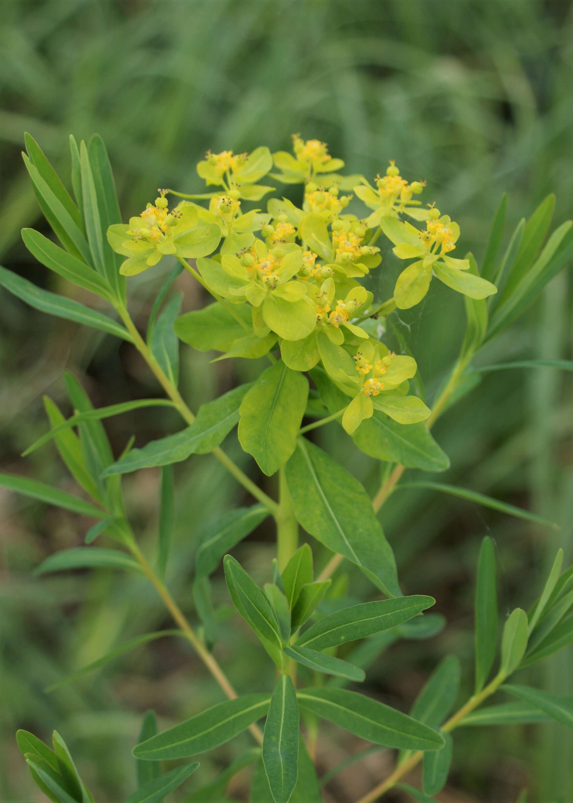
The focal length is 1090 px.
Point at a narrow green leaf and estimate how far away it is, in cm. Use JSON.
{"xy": [107, 211], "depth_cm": 26.9}
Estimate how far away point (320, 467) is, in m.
0.260
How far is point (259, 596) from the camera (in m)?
0.243
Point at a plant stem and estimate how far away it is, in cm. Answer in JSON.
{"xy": [191, 416], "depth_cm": 27.7}
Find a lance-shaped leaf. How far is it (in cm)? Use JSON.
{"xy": [340, 514], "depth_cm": 25.3}
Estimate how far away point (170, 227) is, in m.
0.240
